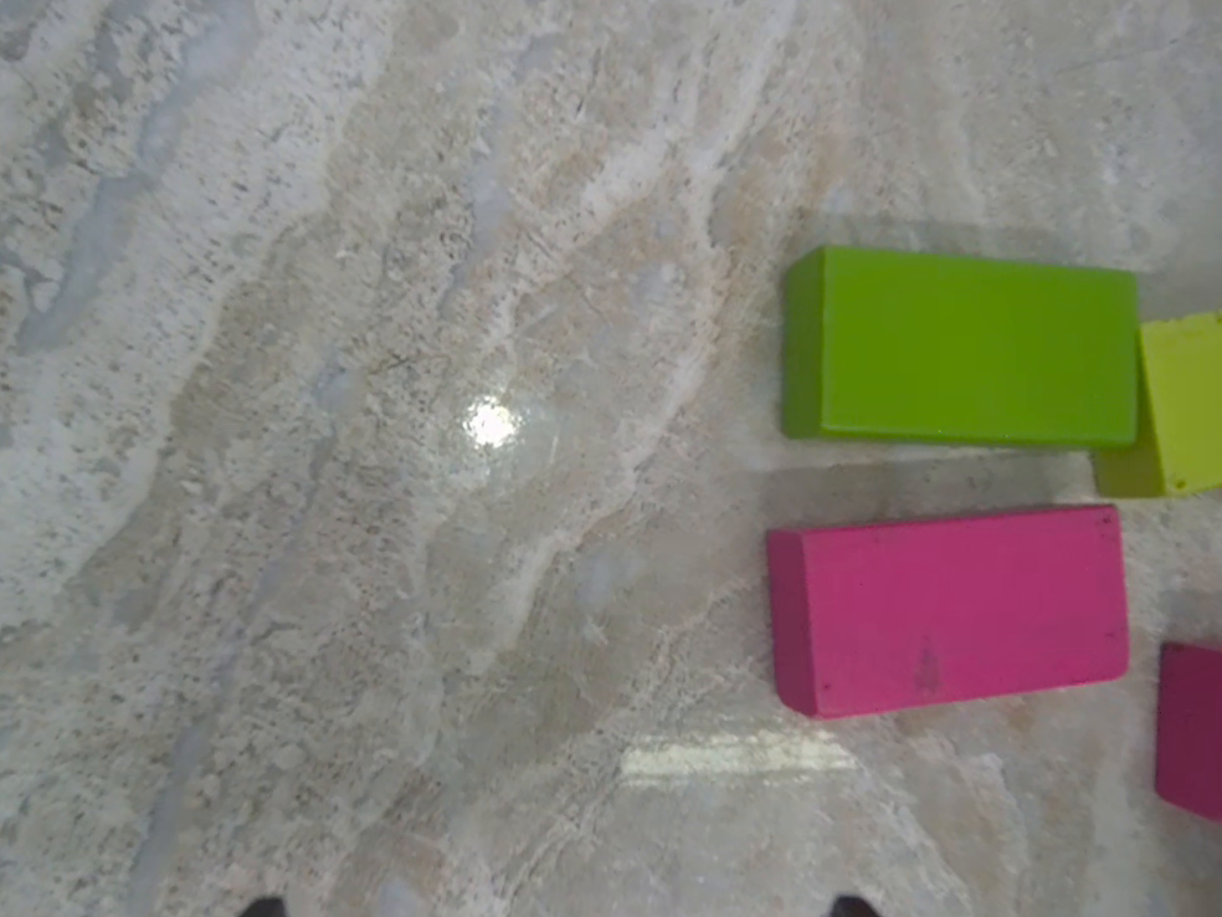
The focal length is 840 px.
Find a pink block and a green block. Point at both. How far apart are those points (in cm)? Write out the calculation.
Pink block: at (981, 606), depth ≈ 14.0 cm
Green block: at (932, 347), depth ≈ 14.0 cm
Offset in the image plane ≈ 4.2 cm
Depth offset = 14.0 − 14.0 = 0.0 cm
Straight-line distance = √(offset in the image plane² + depth offset²) = √(4.2² + 0.0²) = 4.2 cm
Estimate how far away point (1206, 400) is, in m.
0.149
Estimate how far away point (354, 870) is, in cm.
13.5
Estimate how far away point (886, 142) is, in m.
0.156
